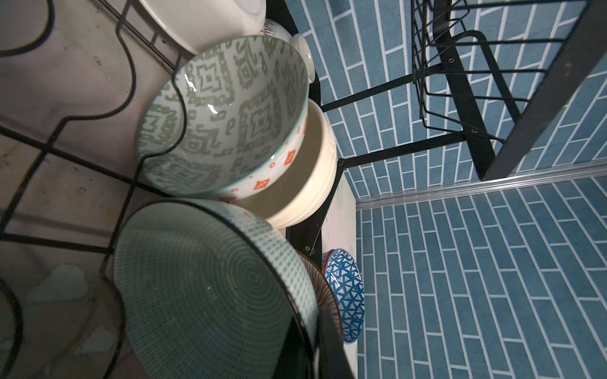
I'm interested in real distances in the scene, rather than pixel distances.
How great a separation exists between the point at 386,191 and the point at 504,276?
15.65 inches

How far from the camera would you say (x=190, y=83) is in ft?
0.541

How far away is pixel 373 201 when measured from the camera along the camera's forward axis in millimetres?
839

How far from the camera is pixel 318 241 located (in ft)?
0.827

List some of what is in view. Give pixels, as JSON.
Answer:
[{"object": "green bowl", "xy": [210, 288]}]

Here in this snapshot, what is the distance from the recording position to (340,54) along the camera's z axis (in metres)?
0.462

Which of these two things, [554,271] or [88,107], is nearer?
[88,107]

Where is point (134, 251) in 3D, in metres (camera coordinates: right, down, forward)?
(-0.088, 0.025, 0.108)

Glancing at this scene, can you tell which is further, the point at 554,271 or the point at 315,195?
the point at 554,271

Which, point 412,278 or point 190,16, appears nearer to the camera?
point 190,16

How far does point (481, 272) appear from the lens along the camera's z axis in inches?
23.64

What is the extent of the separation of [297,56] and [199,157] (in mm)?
103

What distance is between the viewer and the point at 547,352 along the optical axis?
0.476 m

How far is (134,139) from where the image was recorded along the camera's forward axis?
14.9 centimetres

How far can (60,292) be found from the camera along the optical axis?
4.25 inches

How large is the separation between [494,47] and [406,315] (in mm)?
632

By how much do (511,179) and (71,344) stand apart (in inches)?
37.54

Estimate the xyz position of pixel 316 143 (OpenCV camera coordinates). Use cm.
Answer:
(0.6, -3.7, 15.4)
